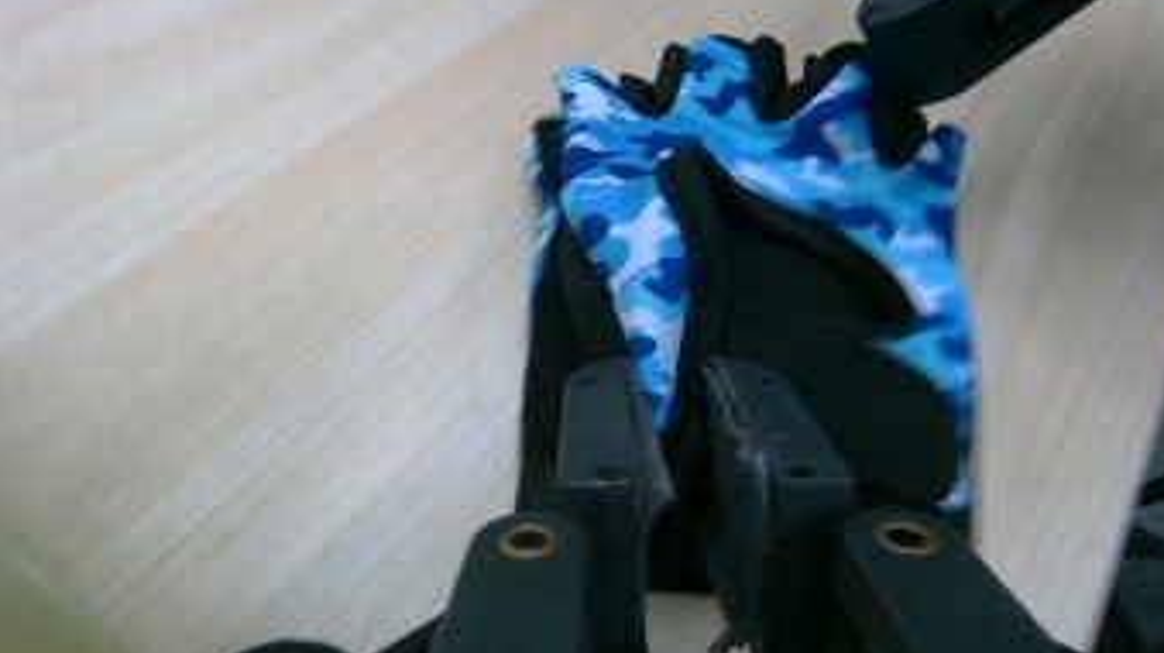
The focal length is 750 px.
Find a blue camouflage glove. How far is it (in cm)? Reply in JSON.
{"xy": [746, 238], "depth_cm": 13.3}
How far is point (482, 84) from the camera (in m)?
0.19
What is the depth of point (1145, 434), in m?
0.16
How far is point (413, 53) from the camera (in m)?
0.19
